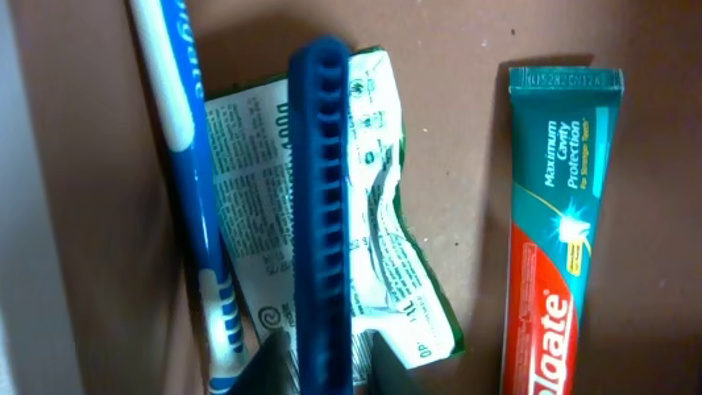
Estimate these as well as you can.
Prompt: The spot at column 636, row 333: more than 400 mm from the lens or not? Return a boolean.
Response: False

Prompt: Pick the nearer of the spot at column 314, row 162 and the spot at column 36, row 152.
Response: spot at column 36, row 152

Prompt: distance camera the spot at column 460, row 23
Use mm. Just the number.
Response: 134

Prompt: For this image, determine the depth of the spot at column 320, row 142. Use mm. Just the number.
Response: 77

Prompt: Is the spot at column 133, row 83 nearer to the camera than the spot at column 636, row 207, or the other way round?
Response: spot at column 133, row 83

